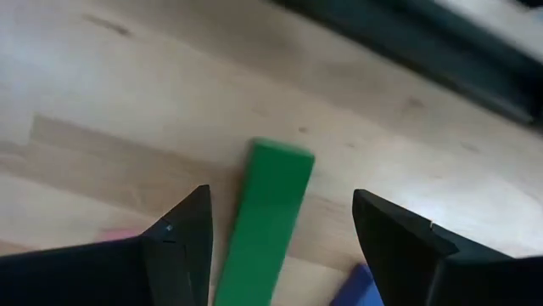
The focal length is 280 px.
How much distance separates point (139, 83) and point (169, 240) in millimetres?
66

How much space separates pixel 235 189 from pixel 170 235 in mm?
53

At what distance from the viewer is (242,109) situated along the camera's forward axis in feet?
0.361

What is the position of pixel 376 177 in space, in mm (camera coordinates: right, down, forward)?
(45, 11, 126)

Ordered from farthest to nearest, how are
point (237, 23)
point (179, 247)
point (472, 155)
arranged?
point (472, 155) → point (237, 23) → point (179, 247)

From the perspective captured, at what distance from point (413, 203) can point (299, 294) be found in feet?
0.233

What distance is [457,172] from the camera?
0.132m

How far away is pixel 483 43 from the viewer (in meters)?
0.104

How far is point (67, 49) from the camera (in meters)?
0.096

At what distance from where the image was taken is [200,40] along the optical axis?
102mm

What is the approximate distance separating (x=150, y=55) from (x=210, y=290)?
10.1 centimetres

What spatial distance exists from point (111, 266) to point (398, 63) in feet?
0.388

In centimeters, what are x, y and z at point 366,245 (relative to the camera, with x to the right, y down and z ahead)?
(3.1, 3.2, 9.5)

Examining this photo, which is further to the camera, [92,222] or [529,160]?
[529,160]

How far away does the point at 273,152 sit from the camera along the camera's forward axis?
0.103 meters

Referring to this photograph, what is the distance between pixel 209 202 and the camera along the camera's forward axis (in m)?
0.095

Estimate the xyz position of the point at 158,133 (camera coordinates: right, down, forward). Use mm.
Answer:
(-46, -8, 107)

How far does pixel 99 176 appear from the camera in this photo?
0.354 ft

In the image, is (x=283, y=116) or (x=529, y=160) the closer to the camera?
(x=283, y=116)

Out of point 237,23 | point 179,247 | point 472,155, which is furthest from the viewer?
point 472,155

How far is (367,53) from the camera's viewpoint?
112 mm

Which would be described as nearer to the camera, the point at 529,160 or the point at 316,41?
the point at 316,41
